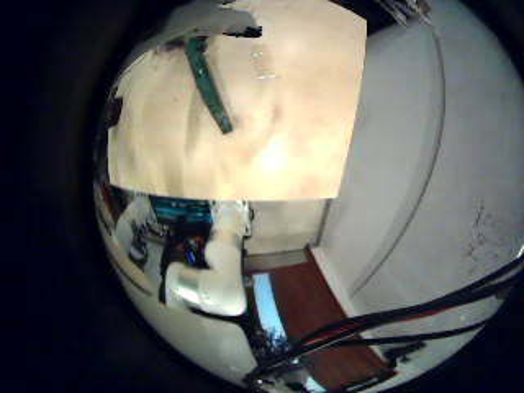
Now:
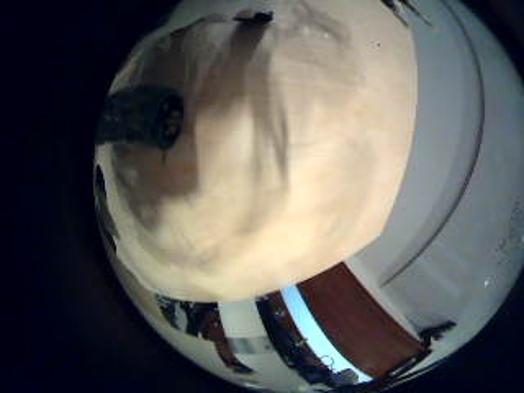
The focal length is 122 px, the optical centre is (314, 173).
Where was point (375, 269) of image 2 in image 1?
[345, 278]
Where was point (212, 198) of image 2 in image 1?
[274, 128]
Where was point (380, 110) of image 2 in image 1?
[327, 121]
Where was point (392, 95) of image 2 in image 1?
[334, 116]
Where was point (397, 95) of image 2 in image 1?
[337, 117]
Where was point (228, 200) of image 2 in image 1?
[278, 130]
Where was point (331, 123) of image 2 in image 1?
[308, 121]
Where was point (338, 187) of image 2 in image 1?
[308, 141]
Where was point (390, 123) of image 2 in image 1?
[332, 126]
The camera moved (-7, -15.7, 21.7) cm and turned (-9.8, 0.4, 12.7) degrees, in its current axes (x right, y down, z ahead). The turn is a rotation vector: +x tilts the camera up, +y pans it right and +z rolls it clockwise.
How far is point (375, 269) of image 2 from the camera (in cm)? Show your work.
In image 1: (345, 278)
Lens distortion: too large to triangulate
Depth ~ 92.4 cm
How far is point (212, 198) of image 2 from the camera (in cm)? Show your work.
In image 1: (274, 128)
Lens distortion: too large to triangulate
Depth ~ 6.4 cm
